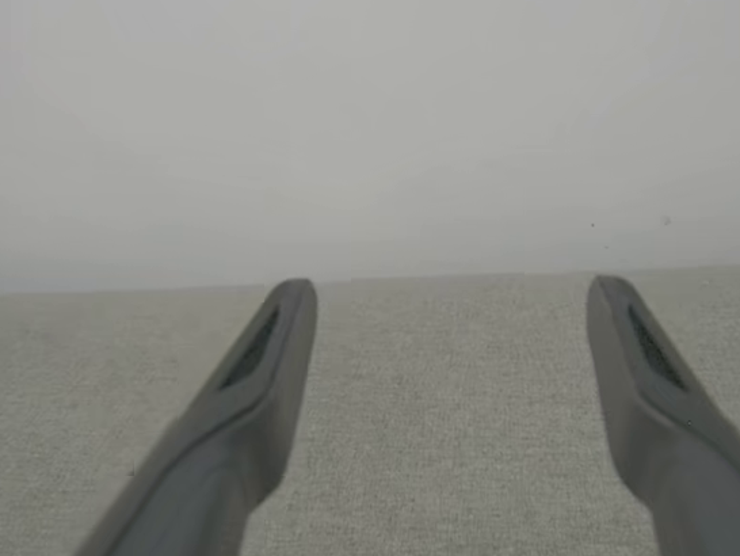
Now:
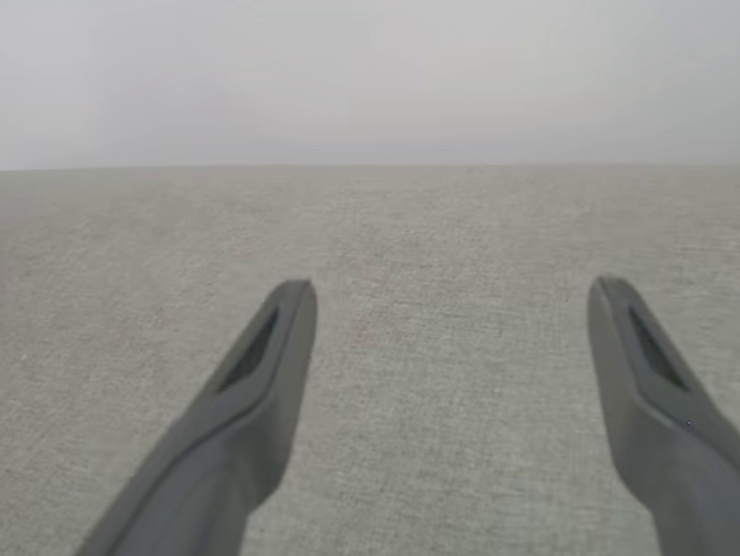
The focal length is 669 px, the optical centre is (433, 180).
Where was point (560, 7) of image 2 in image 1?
[317, 150]
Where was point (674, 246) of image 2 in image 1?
[360, 344]
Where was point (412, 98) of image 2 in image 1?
[203, 223]
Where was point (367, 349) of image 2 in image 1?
[123, 443]
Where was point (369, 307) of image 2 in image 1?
[130, 410]
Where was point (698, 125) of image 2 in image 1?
[433, 237]
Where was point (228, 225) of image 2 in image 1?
[23, 351]
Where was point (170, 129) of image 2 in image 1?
out of view
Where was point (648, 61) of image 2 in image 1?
[389, 190]
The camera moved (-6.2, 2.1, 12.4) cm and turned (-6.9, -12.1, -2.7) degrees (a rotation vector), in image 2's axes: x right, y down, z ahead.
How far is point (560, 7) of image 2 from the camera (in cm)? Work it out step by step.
In image 1: (317, 150)
Lens distortion: small
Without the rotation = (317, 150) rotated by (6.9, 12.1, 2.7) degrees = (462, 67)
Parallax in x = 462 - 560 = -98 px
Pixels from centre = 462 - 433 = 29 px
Depth = (focal length * move right - pixels from centre * move ahead) / parallax = (669 * (-6.2) - 29 * 12.4) / (-98) = (-4147.8 - 359.6) / (-98) = -4507.4 / (-98) = 46.0 cm
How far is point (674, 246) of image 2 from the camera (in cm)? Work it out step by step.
In image 1: (360, 344)
Lens distortion: small
Without the rotation = (360, 344) rotated by (6.9, 12.1, 2.7) degrees = (496, 260)
Parallax in x = 496 - 674 = -178 px
Pixels from centre = 496 - 433 = 63 px
Depth = (focal length * move right - pixels from centre * move ahead) / parallax = (669 * (-6.2) - 63 * 12.4) / (-178) = (-4147.8 - 781.2) / (-178) = -4929 / (-178) = 27.7 cm
